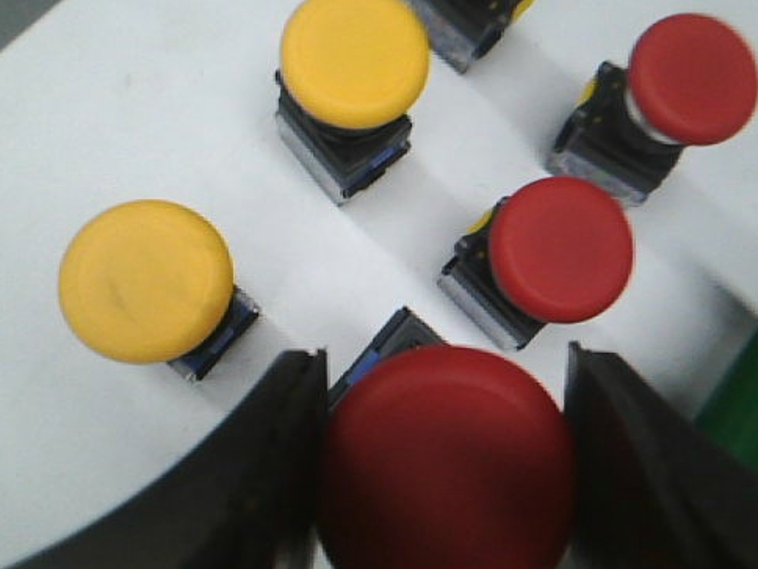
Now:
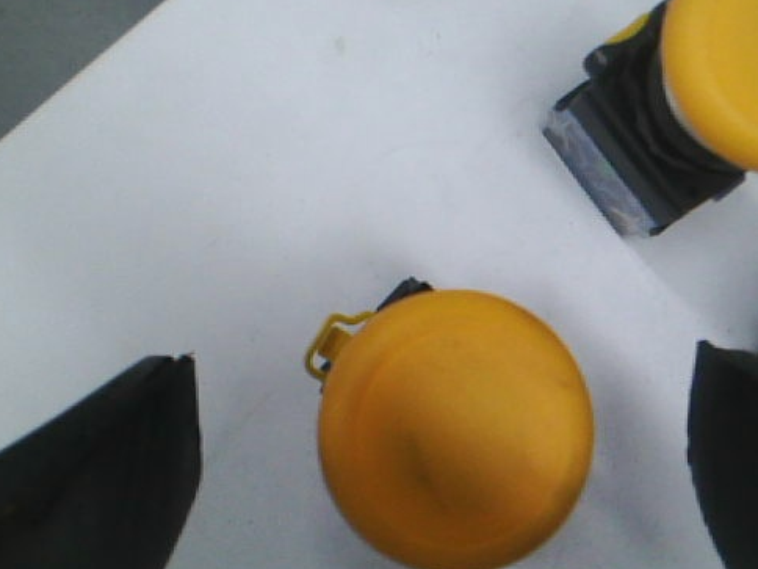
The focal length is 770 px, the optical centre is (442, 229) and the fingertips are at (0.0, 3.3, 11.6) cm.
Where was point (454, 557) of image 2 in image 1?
[139, 347]
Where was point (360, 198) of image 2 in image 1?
[143, 190]
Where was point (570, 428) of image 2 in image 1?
[212, 272]
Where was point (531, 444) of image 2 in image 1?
[185, 280]
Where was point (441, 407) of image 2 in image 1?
[132, 263]
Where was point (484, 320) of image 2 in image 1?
[161, 213]
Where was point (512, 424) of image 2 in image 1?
[175, 270]
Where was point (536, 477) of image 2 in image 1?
[188, 299]
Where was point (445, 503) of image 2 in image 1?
[132, 316]
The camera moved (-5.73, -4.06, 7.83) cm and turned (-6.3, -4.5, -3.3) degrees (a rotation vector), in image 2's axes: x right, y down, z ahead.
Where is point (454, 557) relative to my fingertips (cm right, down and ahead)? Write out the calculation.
In image 1: (139, 347)
Lens distortion: small
Corrected for the turn = (139, 347) rotated by (6.3, 4.5, 3.3) degrees = (206, 244)
Shift in y = 244 - 557 = -313 px
Pixels from centre = 244 - 229 = 15 px
Depth = (focal length · move down - pixels from centre · move ahead) / shift = (770 · (-4.06) - 15 · 7.83) / (-313) = (-3126.2 - 117.45) / (-313) = -3243.65 / (-313) = 10.4 cm
Right of the camera = (x - centre x) · depth / focal length = (454 - 442) · 10.4 / 770 = 0.2 cm
Down from the camera = (y - centre y) · depth / focal length = (557 - 229) · 10.4 / 770 = 4.4 cm
Offset = (right, down, depth) - fingertips = (0.2, 4.4, 10.4) - (0.0, 3.3, 11.6) = (0.2, 1.1, -1.2) cm
Is that point where the fingertips would close? yes
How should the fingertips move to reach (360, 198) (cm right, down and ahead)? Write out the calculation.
In image 1: (143, 190)
Lens distortion: small
Corrected for the turn = (143, 190) rotated by (6.3, 4.5, 3.3) degrees = (212, 91)
Shift in x = 212 - 360 = -148 px
Pixels from centre = 212 - 442 = -230 px
Depth = (focal length · move right - pixels from centre · move ahead) / shift = (770 · (-5.73) - (-230) · 7.83) / (-148) = (-4412.1 - (-1800.9)) / (-148) = -2611.2 / (-148) = 17.6 cm
Right of the camera = (x - centre x) · depth / focal length = (360 - 442) · 17.6 / 770 = -1.9 cm
Down from the camera = (y - centre y) · depth / focal length = (198 - 229) · 17.6 / 770 = -0.7 cm
Offset = (right, down, depth) - fingertips = (-1.9, -0.7, 17.6) - (0.0, 3.3, 11.6) = (-1.9, -4.0, 6.0) cm
Is that point where the fingertips would close? no
